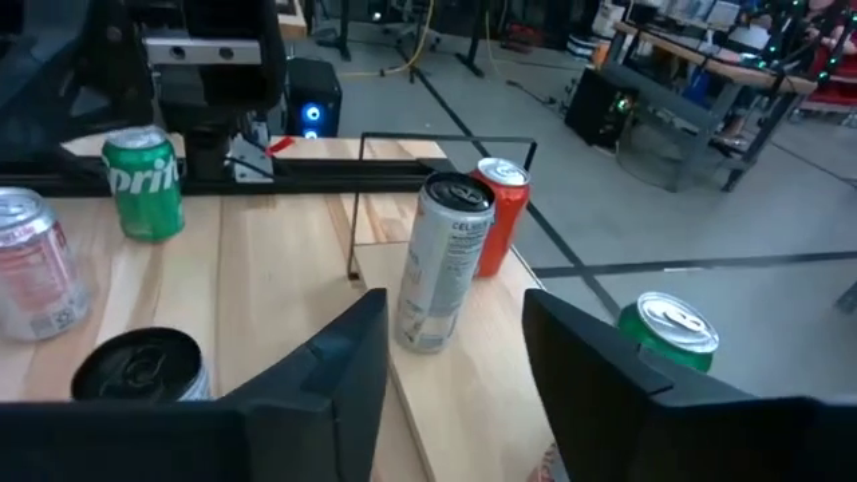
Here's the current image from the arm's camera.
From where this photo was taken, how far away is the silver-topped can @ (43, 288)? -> It's 0.354 m away.
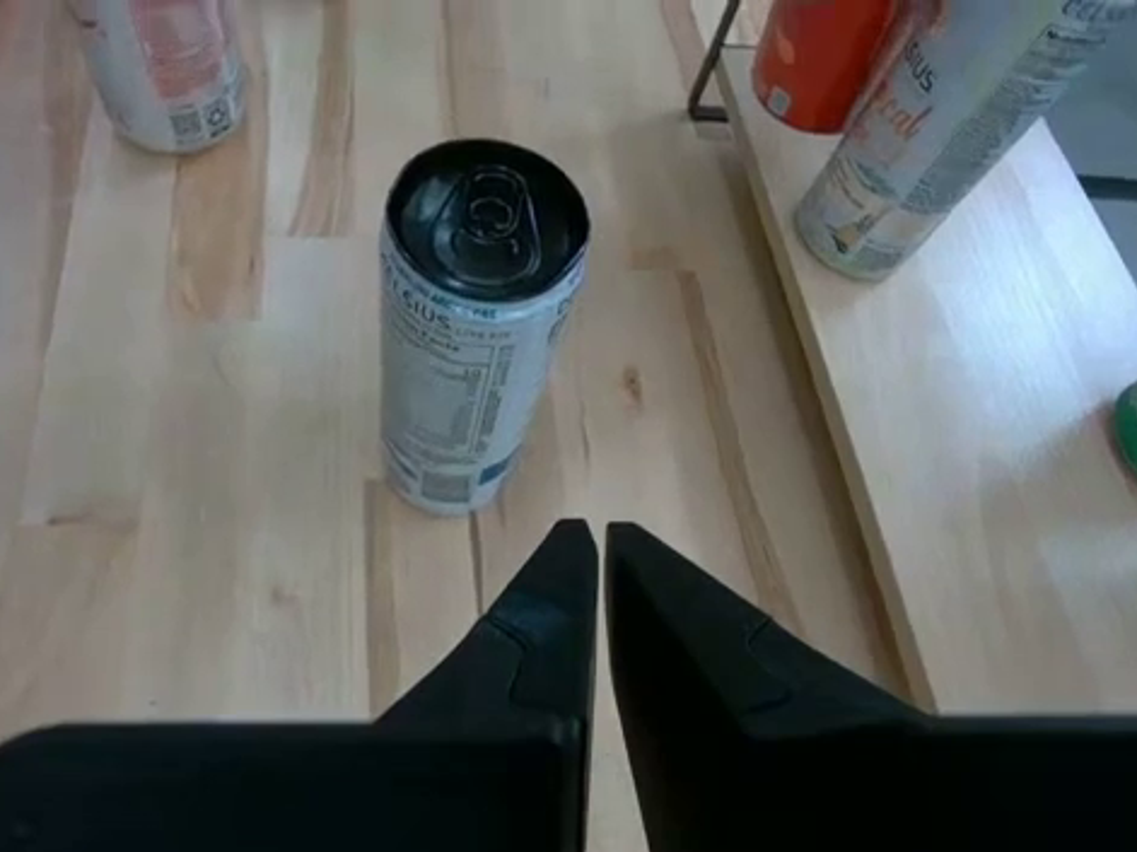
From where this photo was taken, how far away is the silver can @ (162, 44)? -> It's 0.336 m away.
